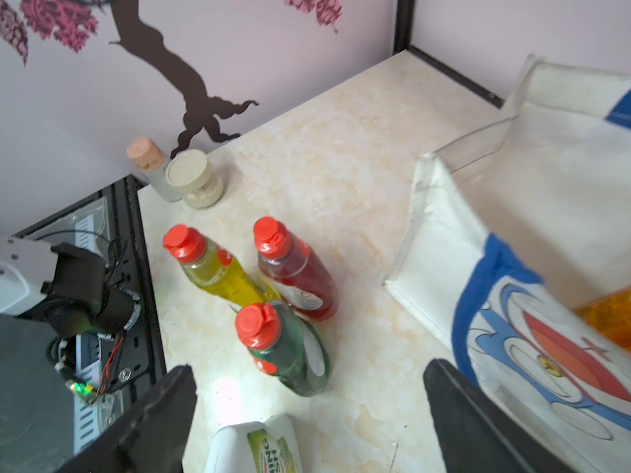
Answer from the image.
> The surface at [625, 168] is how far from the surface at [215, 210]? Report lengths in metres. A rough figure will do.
0.53 m
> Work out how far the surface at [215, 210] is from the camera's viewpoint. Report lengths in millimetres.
505 mm
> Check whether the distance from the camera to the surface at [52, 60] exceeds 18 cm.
yep
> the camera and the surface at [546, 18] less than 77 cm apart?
yep
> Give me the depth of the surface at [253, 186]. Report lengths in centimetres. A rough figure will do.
52 cm
